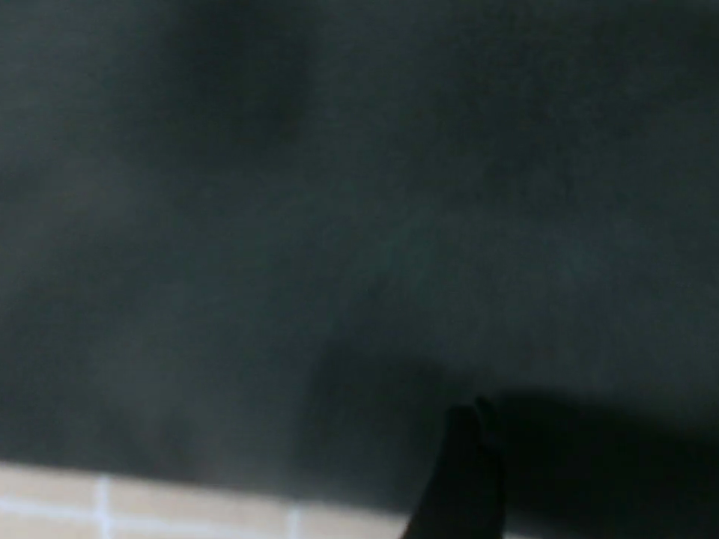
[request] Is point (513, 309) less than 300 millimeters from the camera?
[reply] Yes.
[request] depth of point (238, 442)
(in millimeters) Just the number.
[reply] 148
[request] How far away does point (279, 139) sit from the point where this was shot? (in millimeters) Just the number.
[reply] 128
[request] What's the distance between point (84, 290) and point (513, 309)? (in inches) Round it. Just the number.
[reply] 3
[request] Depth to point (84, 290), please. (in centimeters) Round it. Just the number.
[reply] 14
